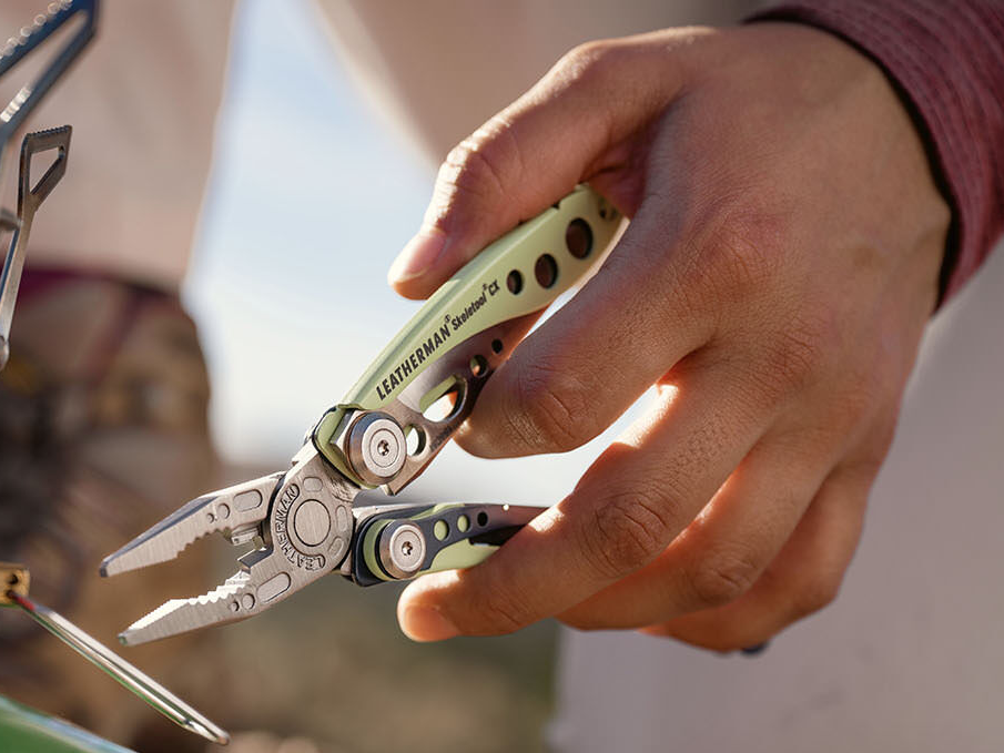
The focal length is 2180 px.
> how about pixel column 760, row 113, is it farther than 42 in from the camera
no
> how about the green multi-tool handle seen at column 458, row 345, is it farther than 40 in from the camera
no
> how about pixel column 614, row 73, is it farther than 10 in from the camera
yes
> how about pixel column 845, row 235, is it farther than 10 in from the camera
yes
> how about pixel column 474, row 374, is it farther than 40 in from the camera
no
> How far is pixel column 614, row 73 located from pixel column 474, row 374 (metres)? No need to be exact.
0.06 m
